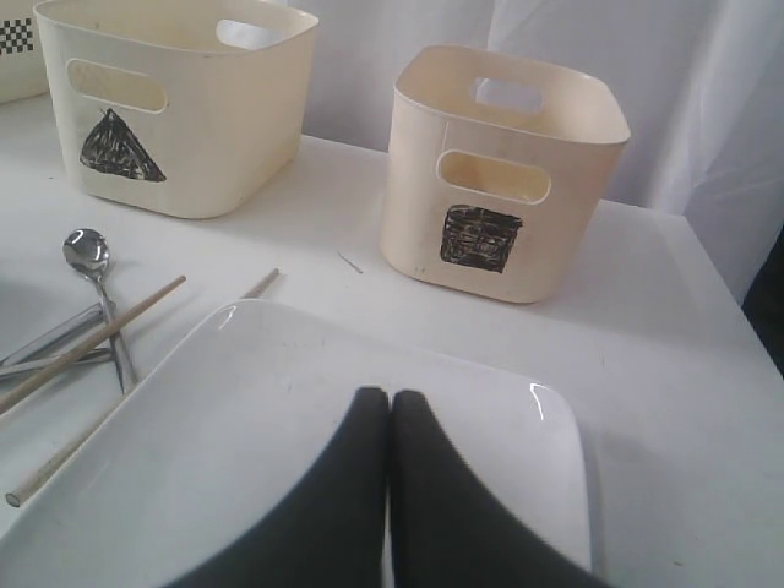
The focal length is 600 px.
Tell me how the hand must move, in its own frame, to be at the white square plate @ (246, 429). Answer in inches.
left 3.0 / down 5.0 / forward 7.1
